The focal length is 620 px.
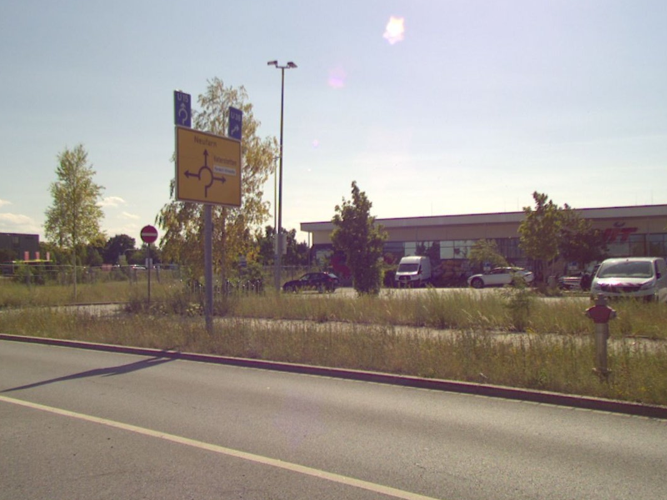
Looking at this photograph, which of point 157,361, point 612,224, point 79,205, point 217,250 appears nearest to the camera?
point 157,361

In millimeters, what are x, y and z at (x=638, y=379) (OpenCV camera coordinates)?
(3494, 1460, 7571)

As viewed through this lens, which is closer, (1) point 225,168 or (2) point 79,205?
(1) point 225,168

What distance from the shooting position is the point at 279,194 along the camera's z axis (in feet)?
88.9

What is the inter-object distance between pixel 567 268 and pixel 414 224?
14166mm

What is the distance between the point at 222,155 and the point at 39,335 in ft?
18.8

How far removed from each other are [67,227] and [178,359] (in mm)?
17610

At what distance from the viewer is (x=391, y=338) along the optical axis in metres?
10.9

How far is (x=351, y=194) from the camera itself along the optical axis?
24593mm

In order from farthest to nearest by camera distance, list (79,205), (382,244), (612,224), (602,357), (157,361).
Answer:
(612,224) > (79,205) > (382,244) > (157,361) > (602,357)

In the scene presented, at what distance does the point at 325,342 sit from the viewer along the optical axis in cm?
1013

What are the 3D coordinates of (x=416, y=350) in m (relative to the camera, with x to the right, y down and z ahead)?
(1.32, 1.59, 10.30)

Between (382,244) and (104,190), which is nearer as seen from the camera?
(382,244)

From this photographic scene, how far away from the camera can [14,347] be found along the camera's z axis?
11.9 m

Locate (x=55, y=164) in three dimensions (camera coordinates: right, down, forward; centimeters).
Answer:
(-1208, -365, 2607)

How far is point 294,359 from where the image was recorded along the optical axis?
31.0ft

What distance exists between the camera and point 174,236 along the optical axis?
20.9 metres

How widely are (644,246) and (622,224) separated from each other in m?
2.51

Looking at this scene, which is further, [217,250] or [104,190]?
[104,190]

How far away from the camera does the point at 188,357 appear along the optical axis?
33.3 feet

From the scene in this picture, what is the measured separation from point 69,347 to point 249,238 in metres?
9.74

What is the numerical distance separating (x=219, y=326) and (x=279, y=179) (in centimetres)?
1450

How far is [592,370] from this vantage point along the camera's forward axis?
25.7ft
